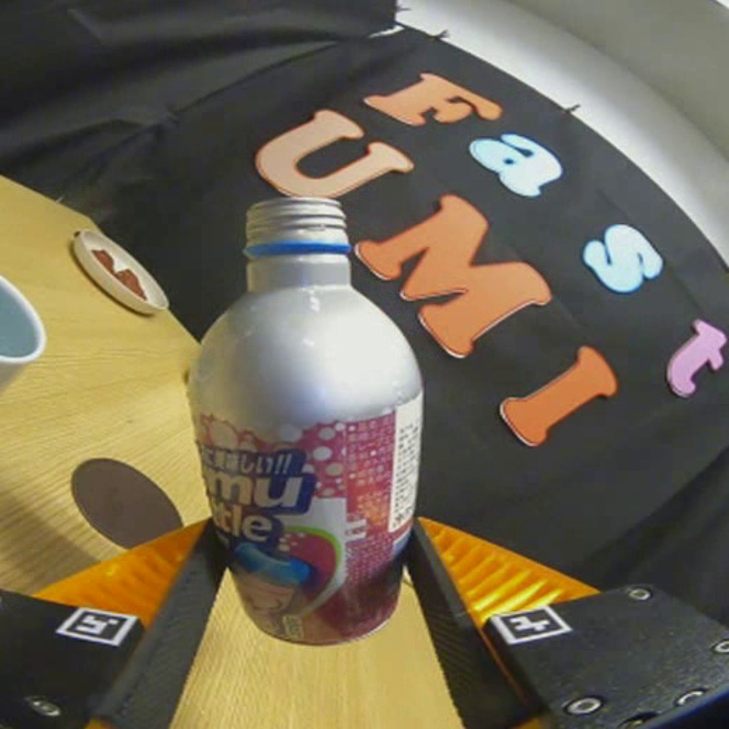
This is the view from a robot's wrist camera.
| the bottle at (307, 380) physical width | 5.9 centimeters. |
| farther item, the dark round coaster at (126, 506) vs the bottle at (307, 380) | The dark round coaster. |
